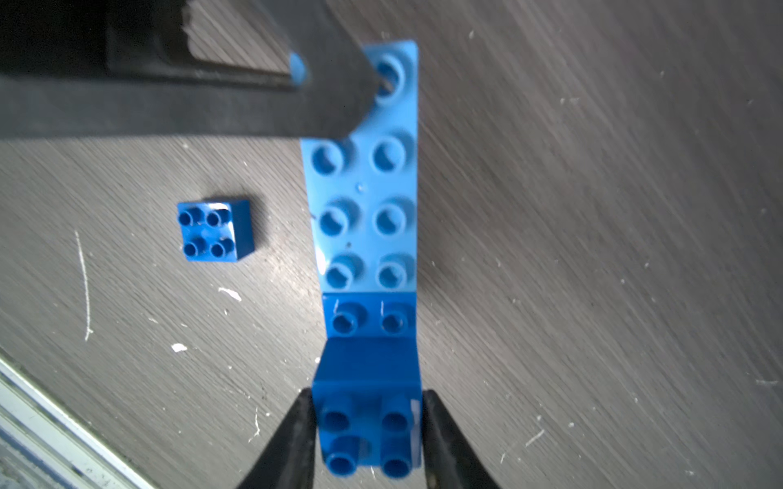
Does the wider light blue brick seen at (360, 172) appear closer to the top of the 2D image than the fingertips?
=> yes
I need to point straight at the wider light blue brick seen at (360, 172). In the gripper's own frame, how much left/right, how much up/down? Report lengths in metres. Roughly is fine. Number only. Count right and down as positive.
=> (-0.01, -0.07)
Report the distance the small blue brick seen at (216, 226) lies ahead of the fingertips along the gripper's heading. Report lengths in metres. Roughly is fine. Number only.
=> 0.07
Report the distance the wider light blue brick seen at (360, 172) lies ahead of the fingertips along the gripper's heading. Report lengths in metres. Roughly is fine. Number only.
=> 0.01
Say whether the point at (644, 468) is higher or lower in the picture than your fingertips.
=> lower
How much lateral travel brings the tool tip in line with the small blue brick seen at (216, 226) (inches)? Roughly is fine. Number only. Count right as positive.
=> -4
